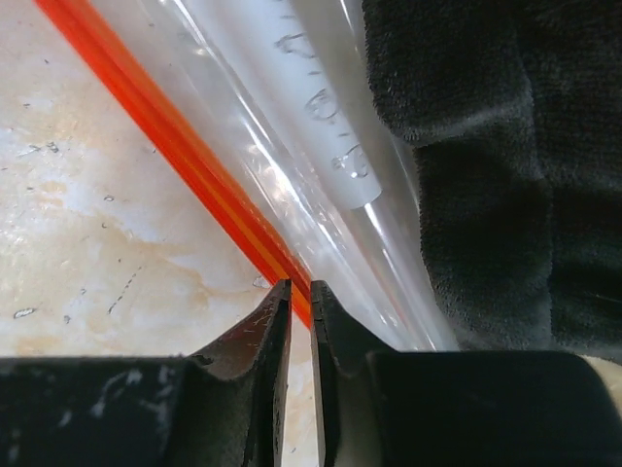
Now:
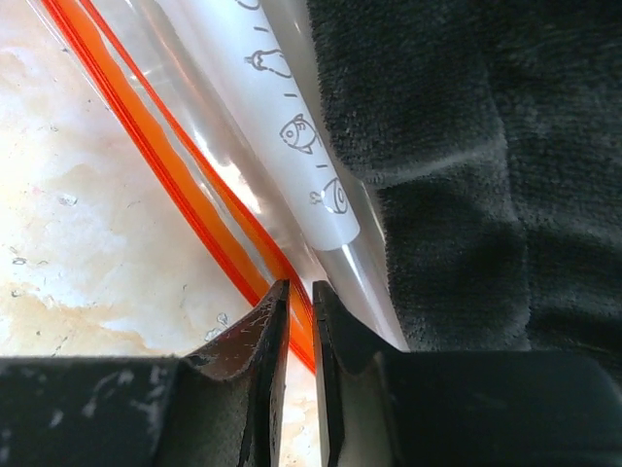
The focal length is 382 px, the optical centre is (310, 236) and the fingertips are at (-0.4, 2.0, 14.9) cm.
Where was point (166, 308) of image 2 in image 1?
[223, 251]
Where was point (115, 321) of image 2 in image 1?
[180, 257]
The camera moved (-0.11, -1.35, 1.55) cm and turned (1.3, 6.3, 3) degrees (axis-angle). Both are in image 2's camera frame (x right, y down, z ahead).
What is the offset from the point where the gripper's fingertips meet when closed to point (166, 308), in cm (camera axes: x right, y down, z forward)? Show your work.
In image 1: (223, 251)
Lens distortion: small
With the camera's turn undone = (223, 251) rotated by (-1.3, -6.3, -3) degrees = (179, 266)
Shift in y = 266 - 308 = -42 px
Pixels from centre = 266 - 236 = 30 px
Depth = (focal length * move down - pixels from centre * move ahead) / shift = (382 * (-1.35) - 30 * 1.55) / (-42) = (-515.7 - 46.5) / (-42) = -562.2 / (-42) = 13.4 cm
Right of the camera = (x - centre x) * depth / focal length = (166 - 310) * 13.4 / 382 = -5.1 cm
Down from the camera = (y - centre y) * depth / focal length = (308 - 236) * 13.4 / 382 = 2.5 cm
Offset = (right, down, depth) - fingertips = (-5.1, 2.5, 13.4) - (-0.4, 2.0, 14.9) = (-4.7, 0.5, -1.5) cm
If I closed now, would that point be between the fingertips? maybe
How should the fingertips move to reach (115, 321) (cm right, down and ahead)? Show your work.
In image 1: (180, 257)
Lens distortion: small
With the camera's turn undone = (180, 257) rotated by (-1.3, -6.3, -3) degrees = (132, 275)
Shift in y = 275 - 321 = -46 px
Pixels from centre = 275 - 236 = 39 px
Depth = (focal length * move down - pixels from centre * move ahead) / shift = (382 * (-1.35) - 39 * 1.55) / (-46) = (-515.7 - 60.45) / (-46) = -576.15 / (-46) = 12.5 cm
Right of the camera = (x - centre x) * depth / focal length = (115 - 310) * 12.5 / 382 = -6.4 cm
Down from the camera = (y - centre y) * depth / focal length = (321 - 236) * 12.5 / 382 = 2.8 cm
Offset = (right, down, depth) - fingertips = (-6.4, 2.8, 12.5) - (-0.4, 2.0, 14.9) = (-6.0, 0.8, -2.4) cm
If I closed now, would that point be between the fingertips? no
